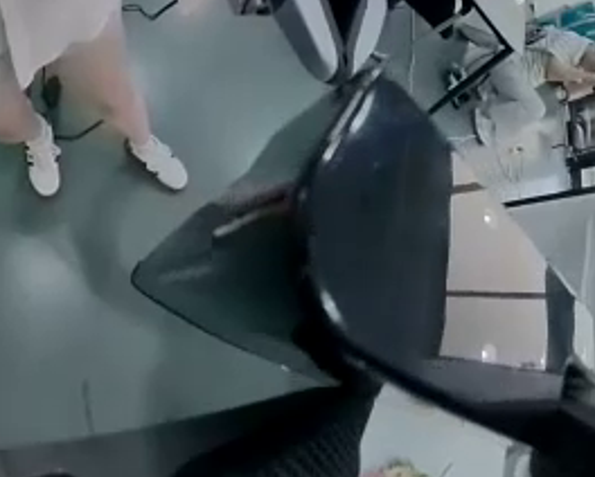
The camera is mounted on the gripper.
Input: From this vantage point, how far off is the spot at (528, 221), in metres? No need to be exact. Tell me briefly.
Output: Roughly 0.5 metres.
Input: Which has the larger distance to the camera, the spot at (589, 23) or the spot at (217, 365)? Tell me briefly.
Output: It would be the spot at (589, 23).
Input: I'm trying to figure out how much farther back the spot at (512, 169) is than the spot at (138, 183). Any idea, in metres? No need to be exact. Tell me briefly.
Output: Roughly 1.2 metres.
